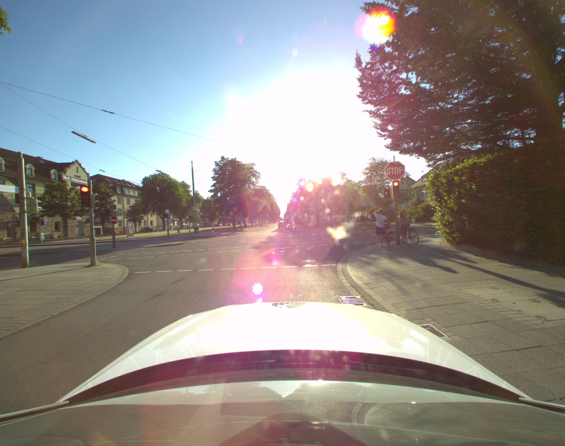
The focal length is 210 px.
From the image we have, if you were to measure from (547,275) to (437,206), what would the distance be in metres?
4.29

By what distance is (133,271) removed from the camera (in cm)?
716

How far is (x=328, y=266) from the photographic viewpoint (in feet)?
23.0

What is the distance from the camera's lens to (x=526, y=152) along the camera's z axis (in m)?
4.91

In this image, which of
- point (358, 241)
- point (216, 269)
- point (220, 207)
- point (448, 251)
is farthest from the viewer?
point (220, 207)

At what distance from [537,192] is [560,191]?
0.38 metres

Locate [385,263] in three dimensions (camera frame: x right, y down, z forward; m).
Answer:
(3.12, 1.29, 6.64)

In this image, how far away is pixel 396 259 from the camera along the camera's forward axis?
7005mm

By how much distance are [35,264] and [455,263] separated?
52.2 feet

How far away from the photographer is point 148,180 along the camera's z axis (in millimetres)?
56650

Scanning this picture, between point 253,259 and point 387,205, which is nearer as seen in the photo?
point 253,259

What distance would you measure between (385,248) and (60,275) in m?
11.9

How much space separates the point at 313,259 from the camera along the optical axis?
27.0ft

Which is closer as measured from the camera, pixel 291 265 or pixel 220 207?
pixel 291 265

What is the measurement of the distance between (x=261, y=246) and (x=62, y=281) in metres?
8.32

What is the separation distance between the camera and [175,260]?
9.14 meters

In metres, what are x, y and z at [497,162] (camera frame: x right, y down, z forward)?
(5.48, -1.51, 5.48)

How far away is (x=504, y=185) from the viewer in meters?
5.37

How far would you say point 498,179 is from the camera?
5.47 meters

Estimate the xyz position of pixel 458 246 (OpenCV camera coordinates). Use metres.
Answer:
(6.18, 0.88, 7.60)

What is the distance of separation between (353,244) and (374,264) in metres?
5.50

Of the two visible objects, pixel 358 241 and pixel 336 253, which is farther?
pixel 358 241

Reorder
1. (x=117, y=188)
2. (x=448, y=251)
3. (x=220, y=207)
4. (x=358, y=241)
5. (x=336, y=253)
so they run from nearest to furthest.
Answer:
(x=448, y=251)
(x=336, y=253)
(x=358, y=241)
(x=220, y=207)
(x=117, y=188)
